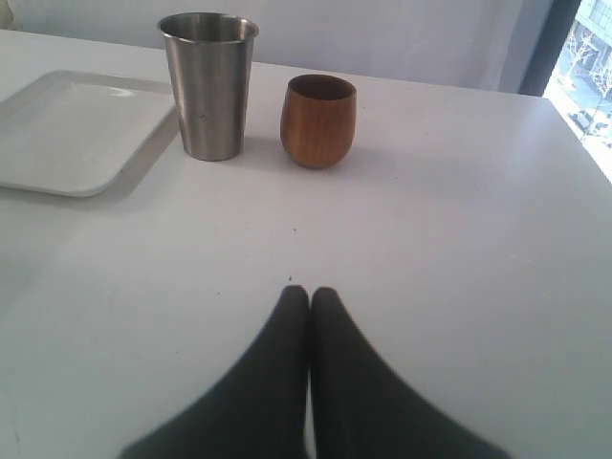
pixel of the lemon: can't see any lemon
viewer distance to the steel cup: 16.8 in
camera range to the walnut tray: not in view
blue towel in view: nope
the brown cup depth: 17.6 in
